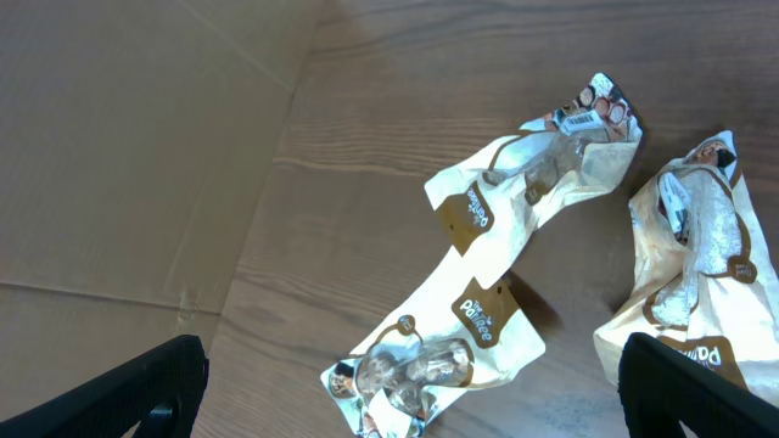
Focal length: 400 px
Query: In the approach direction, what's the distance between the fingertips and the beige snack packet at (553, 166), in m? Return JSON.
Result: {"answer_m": 0.302}
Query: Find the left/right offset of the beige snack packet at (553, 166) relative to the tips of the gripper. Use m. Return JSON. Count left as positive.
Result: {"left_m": -0.159}
